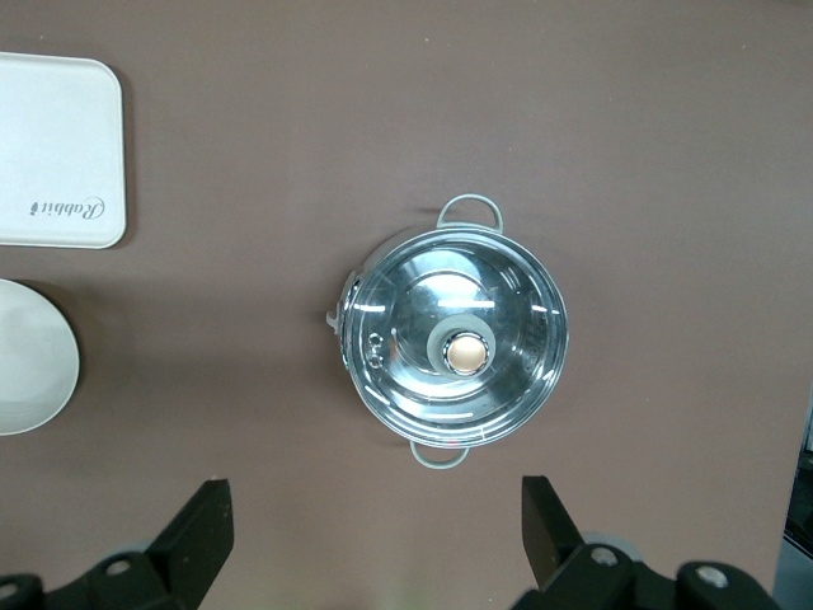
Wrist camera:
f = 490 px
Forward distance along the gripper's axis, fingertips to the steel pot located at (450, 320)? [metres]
about 0.332 metres
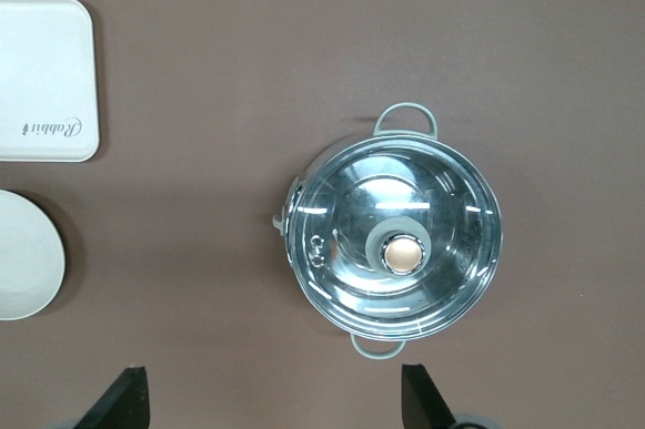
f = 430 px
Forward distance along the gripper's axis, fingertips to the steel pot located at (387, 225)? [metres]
about 0.296 metres
